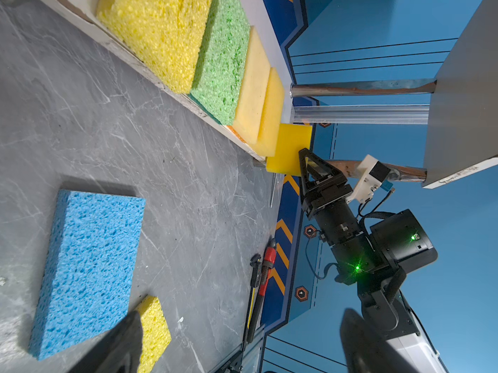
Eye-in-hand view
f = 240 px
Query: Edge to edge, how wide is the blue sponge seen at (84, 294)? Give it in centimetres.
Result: ~7.8 cm
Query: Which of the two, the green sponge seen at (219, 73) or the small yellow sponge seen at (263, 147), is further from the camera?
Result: The small yellow sponge
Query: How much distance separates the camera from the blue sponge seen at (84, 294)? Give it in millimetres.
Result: ~201 mm
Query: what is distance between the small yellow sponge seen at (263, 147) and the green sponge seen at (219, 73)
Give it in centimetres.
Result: ~14.5 cm
